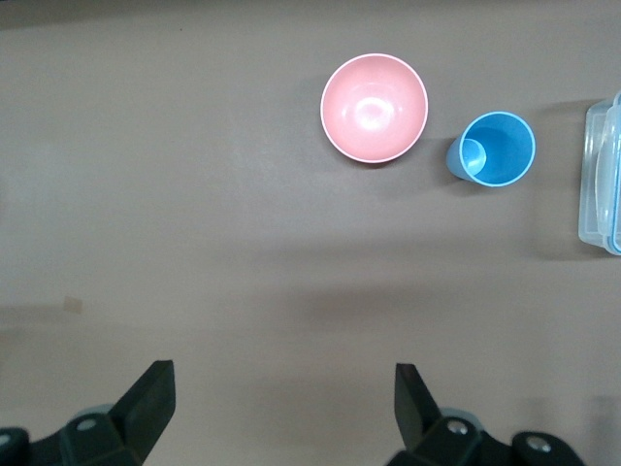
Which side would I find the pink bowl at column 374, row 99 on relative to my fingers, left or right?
right

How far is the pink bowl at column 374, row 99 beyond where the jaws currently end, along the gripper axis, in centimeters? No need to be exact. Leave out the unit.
37

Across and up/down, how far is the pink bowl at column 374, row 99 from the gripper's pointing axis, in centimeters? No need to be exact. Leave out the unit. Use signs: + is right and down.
(10, -20)

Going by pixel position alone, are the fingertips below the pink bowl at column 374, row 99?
yes

